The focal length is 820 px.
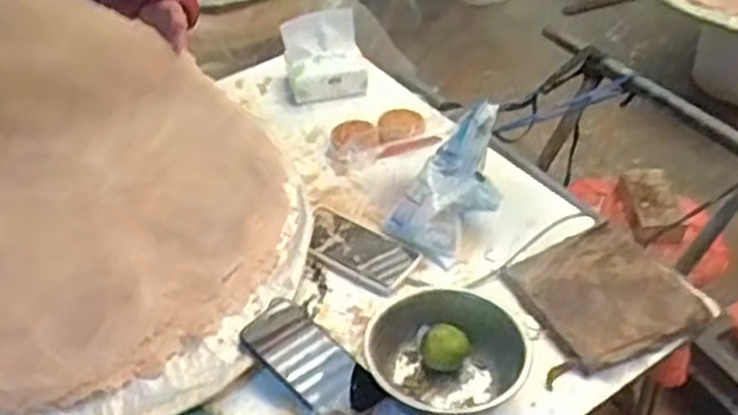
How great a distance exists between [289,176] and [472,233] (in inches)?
10.04

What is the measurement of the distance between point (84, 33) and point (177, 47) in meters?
0.160

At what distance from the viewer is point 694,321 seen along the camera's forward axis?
0.911 m

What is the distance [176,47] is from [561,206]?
60.8 cm

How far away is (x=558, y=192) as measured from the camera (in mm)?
1101

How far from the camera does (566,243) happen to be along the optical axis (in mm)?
1005

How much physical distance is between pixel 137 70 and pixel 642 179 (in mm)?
886

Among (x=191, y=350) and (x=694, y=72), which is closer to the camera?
(x=191, y=350)

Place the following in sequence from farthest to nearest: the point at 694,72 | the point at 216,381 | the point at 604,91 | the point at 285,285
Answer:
1. the point at 694,72
2. the point at 604,91
3. the point at 285,285
4. the point at 216,381

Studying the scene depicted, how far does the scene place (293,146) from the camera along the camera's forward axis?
1197 millimetres

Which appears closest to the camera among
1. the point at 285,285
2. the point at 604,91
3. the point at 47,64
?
the point at 285,285

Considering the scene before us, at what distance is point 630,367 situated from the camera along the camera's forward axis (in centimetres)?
88.3

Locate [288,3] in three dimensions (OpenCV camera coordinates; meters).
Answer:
(-0.220, -0.552, 2.205)

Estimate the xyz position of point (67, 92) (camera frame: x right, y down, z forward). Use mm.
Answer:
(-392, -149, 1042)

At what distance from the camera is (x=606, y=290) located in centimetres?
94.0

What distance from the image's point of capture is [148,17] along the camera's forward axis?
121.4 cm

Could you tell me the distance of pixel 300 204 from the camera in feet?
3.425

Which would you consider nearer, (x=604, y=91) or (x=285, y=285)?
(x=285, y=285)

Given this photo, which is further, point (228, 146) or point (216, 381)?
point (228, 146)

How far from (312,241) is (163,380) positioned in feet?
0.887

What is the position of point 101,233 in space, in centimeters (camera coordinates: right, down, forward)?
(-33.7, 3.3, 100.9)

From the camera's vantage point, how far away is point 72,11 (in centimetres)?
109.7

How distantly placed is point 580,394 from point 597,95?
0.642 m
